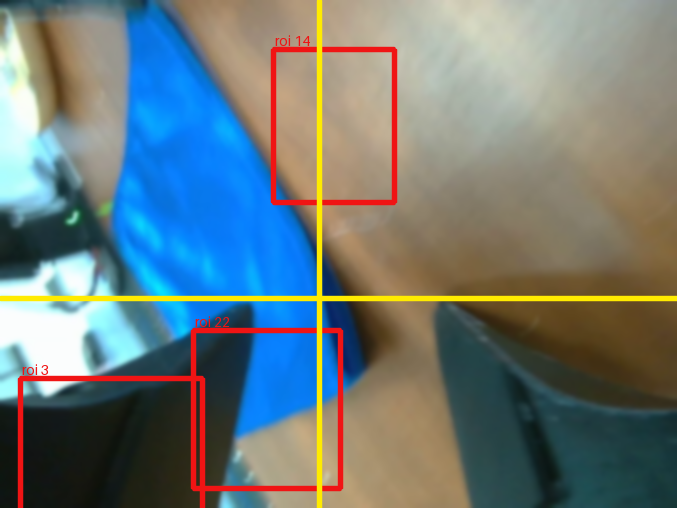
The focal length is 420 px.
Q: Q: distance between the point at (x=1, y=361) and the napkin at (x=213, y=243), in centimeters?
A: 255 cm
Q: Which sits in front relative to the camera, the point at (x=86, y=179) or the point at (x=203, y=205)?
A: the point at (x=203, y=205)
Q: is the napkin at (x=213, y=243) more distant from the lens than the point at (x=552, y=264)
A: yep
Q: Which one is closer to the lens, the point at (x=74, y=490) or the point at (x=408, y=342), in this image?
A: the point at (x=74, y=490)
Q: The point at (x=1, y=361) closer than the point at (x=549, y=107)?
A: nope
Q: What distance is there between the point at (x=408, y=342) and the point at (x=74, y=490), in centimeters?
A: 13 cm
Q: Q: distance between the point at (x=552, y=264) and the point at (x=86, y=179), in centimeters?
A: 55 cm
